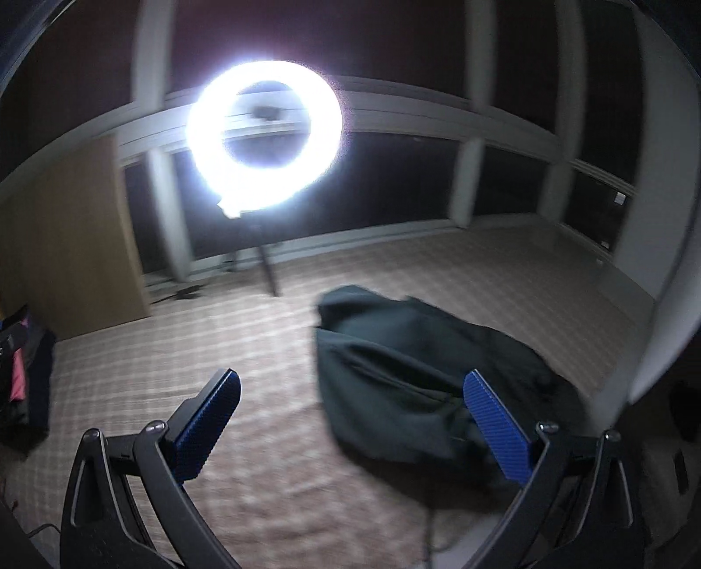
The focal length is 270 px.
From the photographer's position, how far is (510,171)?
35.40 inches

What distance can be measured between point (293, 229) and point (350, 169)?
0.236m

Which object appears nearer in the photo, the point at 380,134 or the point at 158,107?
the point at 158,107

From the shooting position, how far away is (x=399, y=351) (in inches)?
14.80

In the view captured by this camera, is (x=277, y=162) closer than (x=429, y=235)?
Yes

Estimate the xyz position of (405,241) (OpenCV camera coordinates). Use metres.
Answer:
(0.164, -0.154, 0.775)

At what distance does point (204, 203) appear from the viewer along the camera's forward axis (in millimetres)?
581

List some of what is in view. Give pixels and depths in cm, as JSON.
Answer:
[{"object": "dark green garment", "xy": [421, 385], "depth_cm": 33.3}, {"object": "plaid-covered bed", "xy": [272, 473], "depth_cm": 26.8}]

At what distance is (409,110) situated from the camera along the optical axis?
0.587 meters

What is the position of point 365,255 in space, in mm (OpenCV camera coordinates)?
(42, -100, 698)

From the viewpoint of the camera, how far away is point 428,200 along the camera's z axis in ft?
2.836

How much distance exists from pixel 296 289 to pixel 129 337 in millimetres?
392

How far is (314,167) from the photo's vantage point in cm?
46.6

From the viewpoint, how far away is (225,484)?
0.806 feet

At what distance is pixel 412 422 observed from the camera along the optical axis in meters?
0.288

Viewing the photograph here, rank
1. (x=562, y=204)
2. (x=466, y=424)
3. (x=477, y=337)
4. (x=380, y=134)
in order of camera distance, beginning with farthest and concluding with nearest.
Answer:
1. (x=562, y=204)
2. (x=380, y=134)
3. (x=477, y=337)
4. (x=466, y=424)

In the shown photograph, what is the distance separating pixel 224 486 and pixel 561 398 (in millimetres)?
518

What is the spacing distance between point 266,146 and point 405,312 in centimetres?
43.2
